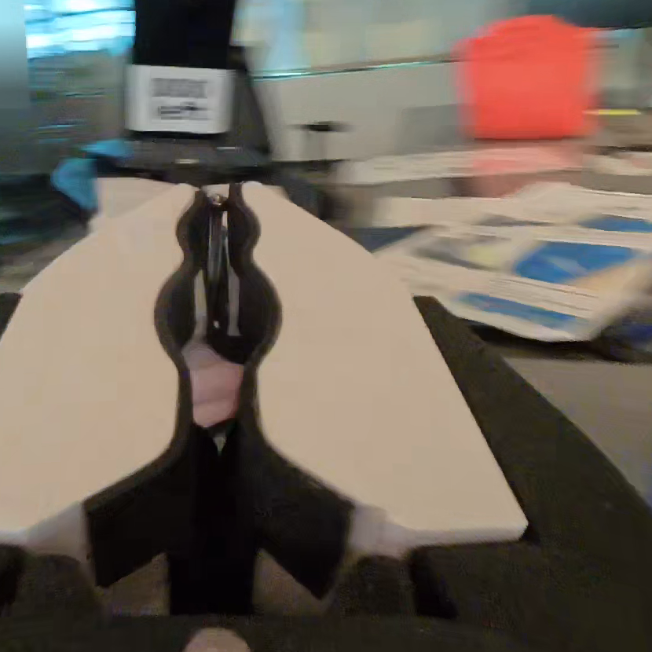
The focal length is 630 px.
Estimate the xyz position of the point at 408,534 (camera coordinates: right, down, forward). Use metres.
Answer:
(0.007, 0.020, 0.070)

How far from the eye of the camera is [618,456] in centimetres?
45.1

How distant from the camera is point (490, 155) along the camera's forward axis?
5.244 feet

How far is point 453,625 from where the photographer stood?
0.208 feet

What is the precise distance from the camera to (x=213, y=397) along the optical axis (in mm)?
237

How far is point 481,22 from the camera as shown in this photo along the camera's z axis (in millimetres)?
4610

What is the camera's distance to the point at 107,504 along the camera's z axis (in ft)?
0.220

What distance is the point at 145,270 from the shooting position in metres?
0.097

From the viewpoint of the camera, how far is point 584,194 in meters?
0.951

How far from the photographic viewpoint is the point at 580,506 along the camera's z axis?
2.99 inches
